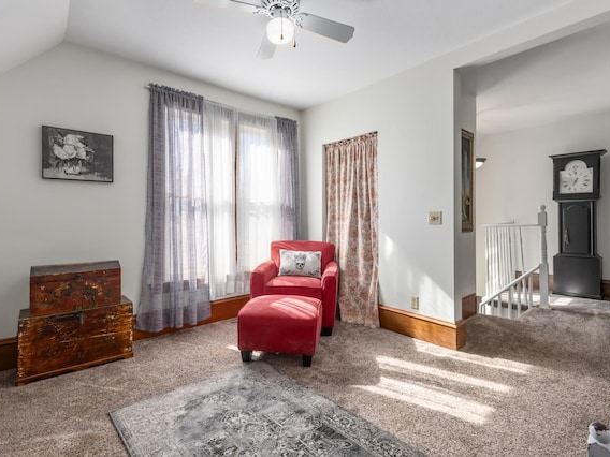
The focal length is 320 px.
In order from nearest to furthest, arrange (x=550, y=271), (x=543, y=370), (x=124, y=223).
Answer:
(x=543, y=370)
(x=124, y=223)
(x=550, y=271)

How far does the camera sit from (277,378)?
7.40ft

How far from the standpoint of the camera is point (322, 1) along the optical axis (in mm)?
2149

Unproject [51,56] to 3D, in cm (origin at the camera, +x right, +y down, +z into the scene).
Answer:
(-207, -141, 254)

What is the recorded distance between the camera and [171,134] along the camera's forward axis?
3.14 m

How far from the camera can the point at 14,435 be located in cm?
161

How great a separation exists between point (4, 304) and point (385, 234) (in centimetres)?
336

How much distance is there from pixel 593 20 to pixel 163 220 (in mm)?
3664

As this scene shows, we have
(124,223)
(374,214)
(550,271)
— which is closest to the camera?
(124,223)

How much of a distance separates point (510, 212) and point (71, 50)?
6.26 meters

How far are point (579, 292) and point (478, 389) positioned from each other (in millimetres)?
3736

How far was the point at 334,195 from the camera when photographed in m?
3.98

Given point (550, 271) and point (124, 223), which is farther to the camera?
point (550, 271)

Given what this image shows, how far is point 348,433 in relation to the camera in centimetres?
166

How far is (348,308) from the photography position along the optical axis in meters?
3.68

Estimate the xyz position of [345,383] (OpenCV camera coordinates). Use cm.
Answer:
(27, 106, 220)

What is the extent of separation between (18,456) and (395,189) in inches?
130

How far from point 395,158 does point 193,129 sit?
2115 millimetres

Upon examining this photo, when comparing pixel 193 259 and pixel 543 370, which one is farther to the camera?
pixel 193 259

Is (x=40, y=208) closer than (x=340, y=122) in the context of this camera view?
Yes

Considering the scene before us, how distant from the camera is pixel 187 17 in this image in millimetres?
2292

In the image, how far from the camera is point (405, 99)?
3219 mm

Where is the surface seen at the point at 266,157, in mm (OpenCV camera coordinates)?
(-479, -889, 3956)
